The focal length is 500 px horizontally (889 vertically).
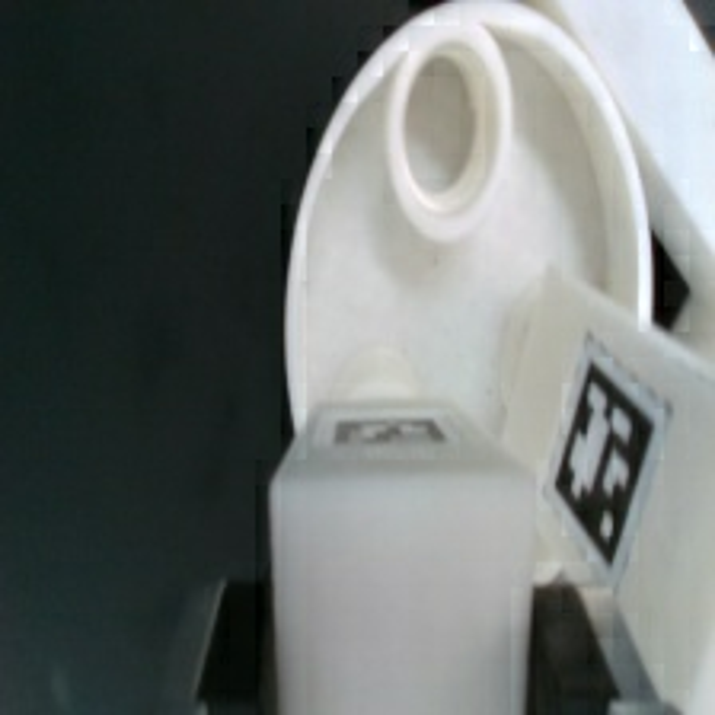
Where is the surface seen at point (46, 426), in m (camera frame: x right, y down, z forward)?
(-0.107, 0.014, 0.172)

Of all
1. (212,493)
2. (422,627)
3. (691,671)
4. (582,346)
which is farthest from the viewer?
(212,493)

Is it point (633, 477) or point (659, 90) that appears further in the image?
point (659, 90)

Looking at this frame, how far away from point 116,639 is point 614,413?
0.170 metres

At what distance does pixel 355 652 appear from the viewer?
0.072 m

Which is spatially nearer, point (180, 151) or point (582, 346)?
point (582, 346)

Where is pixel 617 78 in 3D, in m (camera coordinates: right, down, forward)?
(0.066, -0.040, 0.132)

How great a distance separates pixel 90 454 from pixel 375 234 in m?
0.106

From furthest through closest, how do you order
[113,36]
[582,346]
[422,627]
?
[113,36]
[582,346]
[422,627]

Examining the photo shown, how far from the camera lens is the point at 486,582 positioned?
73mm

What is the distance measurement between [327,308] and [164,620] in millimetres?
90

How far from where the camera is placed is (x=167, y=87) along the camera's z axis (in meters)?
0.157

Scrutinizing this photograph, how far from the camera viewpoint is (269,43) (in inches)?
6.13

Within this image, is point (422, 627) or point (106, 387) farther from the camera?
point (106, 387)

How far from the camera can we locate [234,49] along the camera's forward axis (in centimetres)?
15.6

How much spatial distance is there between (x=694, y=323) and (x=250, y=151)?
5.66 inches

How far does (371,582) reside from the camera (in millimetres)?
71

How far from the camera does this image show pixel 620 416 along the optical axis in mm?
117

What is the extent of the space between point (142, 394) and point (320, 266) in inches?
2.62

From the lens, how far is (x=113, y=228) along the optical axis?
163 mm

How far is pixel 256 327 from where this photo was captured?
0.169 metres

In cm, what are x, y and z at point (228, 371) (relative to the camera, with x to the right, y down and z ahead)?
(-4.6, 0.4, 17.1)

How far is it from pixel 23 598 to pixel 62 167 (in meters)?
0.089
